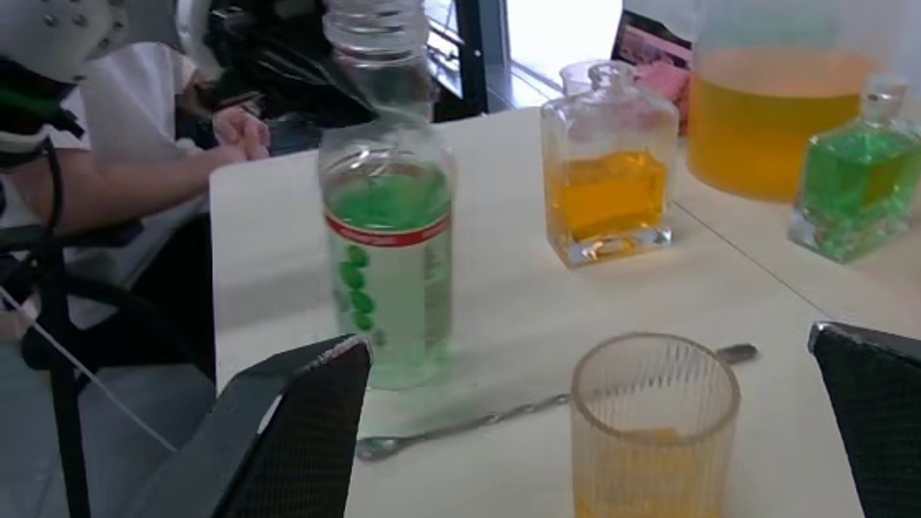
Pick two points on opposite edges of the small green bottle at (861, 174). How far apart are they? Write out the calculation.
True size ≈ 13.6 cm
Endpoints: (838, 259), (890, 75)
Size in pixels = √((890 - 838)² + (259 - 75)²) = 191 px
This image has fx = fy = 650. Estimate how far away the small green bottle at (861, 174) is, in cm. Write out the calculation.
Distance from the camera = focal length × true size / size in pixels = 650 × 13.6 / 191 = 46.3 cm
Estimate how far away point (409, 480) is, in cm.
34.2
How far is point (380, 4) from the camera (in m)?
0.29
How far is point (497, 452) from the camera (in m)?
0.36
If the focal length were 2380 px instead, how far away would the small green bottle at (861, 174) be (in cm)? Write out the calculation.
Distance from the camera = focal length × true size / size in pixels = 2380 × 13.6 / 191 = 169.5 cm
